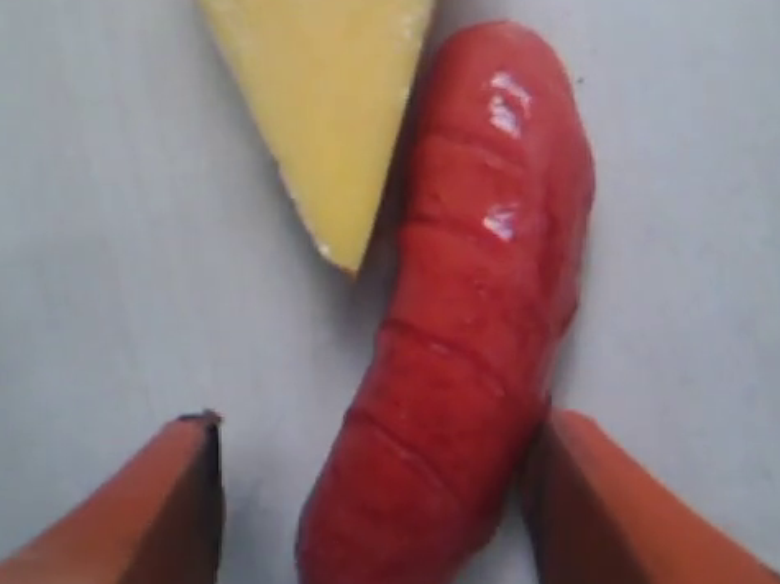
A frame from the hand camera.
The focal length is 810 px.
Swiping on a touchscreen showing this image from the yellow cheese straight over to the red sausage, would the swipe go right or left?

right

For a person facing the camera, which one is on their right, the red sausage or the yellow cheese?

the yellow cheese

